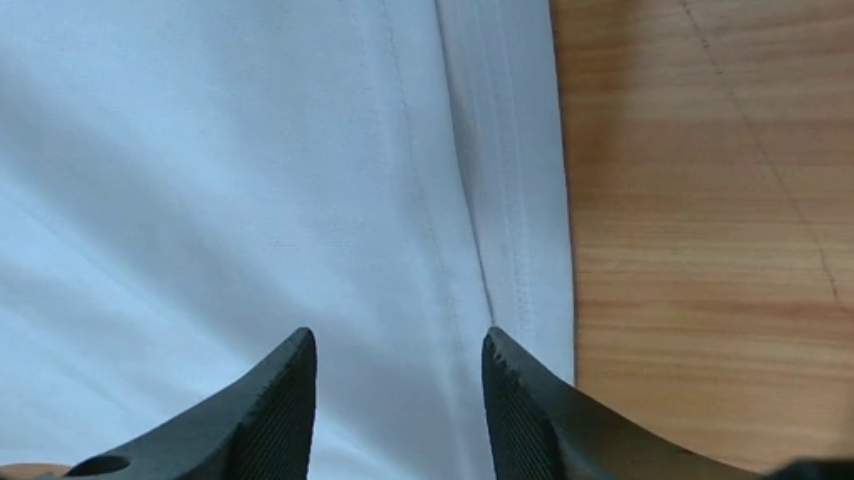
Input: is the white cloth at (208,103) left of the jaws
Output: Yes.
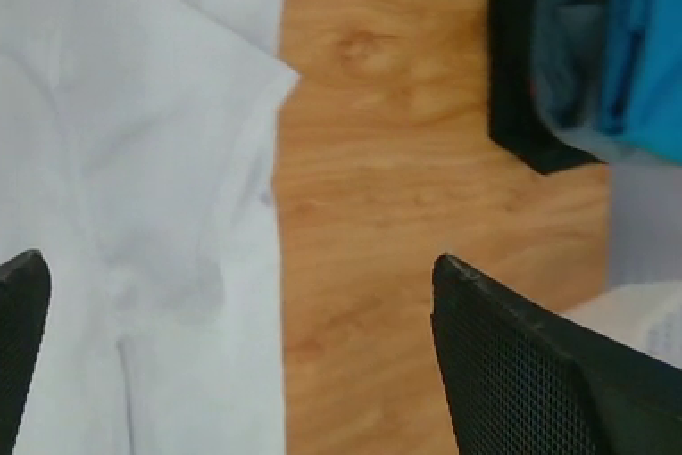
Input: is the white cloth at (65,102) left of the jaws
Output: Yes.
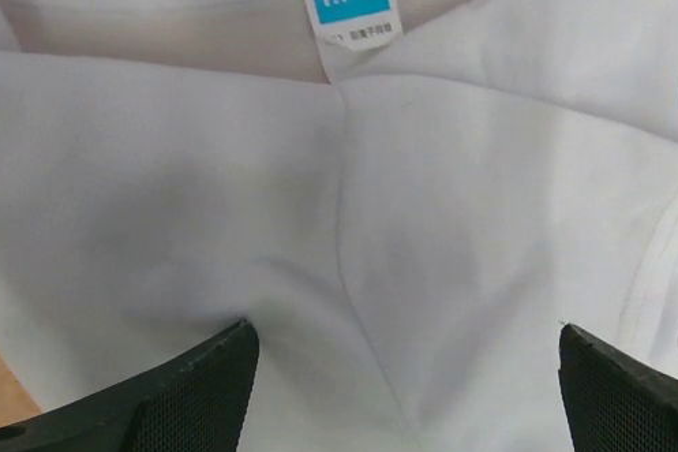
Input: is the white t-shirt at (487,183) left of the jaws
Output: No.
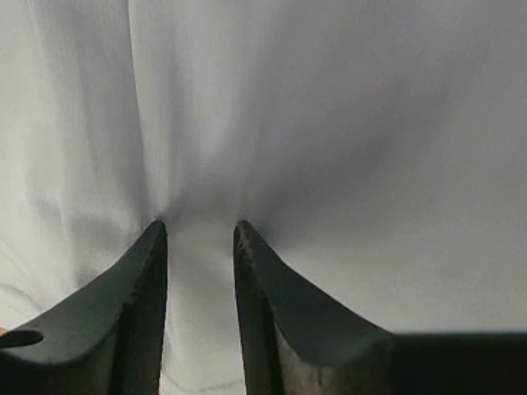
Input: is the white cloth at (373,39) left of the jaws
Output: No.
